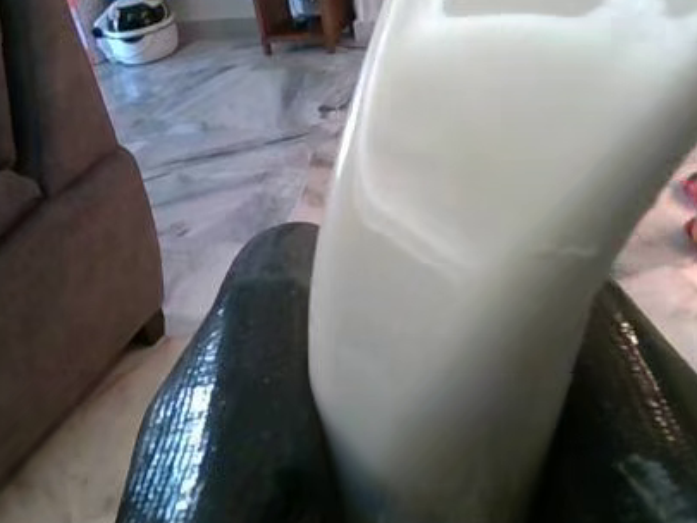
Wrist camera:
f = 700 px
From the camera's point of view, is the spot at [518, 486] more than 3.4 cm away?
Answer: yes
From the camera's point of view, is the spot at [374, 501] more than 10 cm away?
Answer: no
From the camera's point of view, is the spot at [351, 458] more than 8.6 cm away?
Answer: no
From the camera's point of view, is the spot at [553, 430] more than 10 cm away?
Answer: no
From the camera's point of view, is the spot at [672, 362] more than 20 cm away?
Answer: no
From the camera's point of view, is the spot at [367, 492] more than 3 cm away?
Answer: yes
